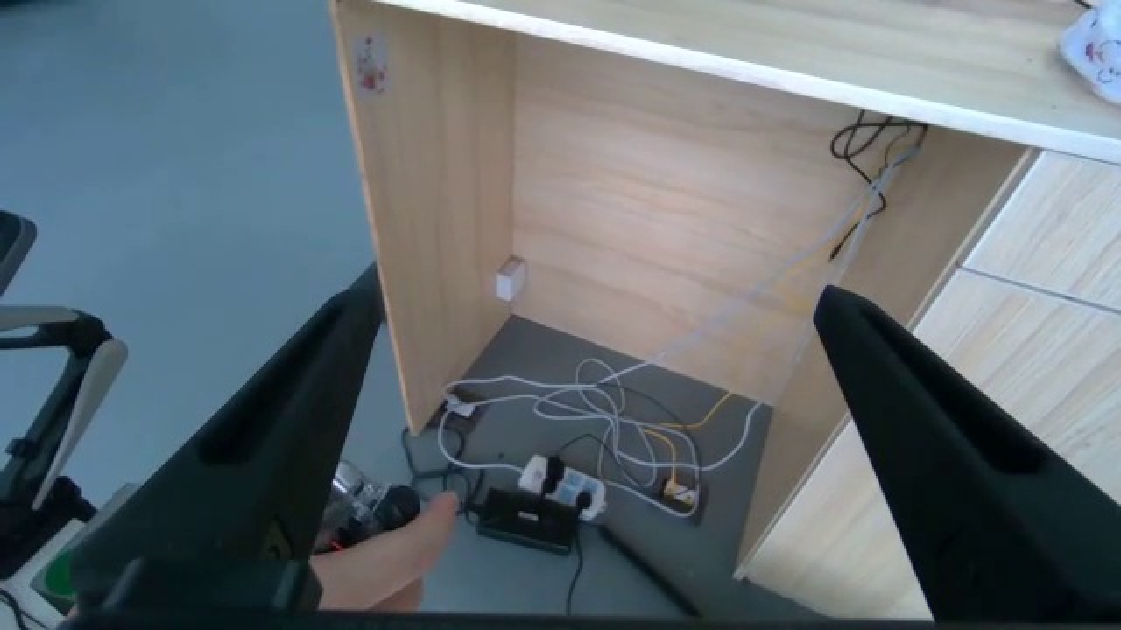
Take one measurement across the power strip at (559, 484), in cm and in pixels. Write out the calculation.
Actual span ≈ 18.1 cm
Edges: (524, 467), (606, 507)
Span in the image = √((606 - 524)² + (507 - 467)²) = 91 px
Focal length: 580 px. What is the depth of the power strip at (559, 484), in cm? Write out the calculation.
Depth = focal length × actual span / span in the image = 580 × 18.1 / 91 = 115.4 cm
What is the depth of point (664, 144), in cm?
105.8
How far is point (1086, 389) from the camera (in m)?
0.577
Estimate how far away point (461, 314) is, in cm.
123.7
